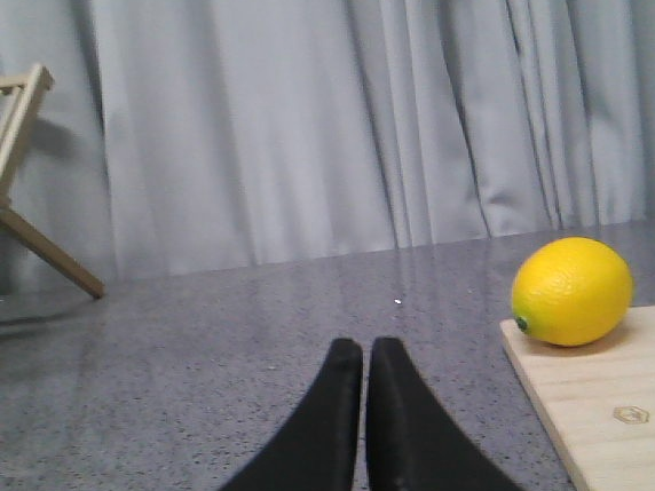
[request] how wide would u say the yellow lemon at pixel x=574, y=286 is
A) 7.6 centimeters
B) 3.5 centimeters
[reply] A
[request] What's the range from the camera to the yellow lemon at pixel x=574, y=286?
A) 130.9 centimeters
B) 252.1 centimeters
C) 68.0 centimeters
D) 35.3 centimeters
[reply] D
